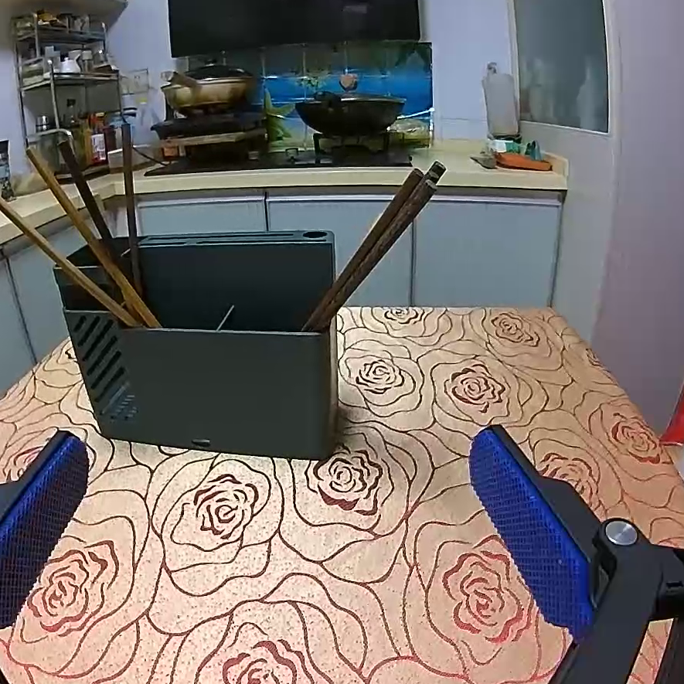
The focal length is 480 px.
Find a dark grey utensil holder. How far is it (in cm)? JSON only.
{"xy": [229, 376], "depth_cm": 33.9}
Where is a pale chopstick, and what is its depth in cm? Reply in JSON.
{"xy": [74, 275], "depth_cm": 31.4}
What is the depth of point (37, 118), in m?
1.350
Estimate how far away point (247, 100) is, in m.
1.352
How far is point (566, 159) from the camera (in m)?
0.962
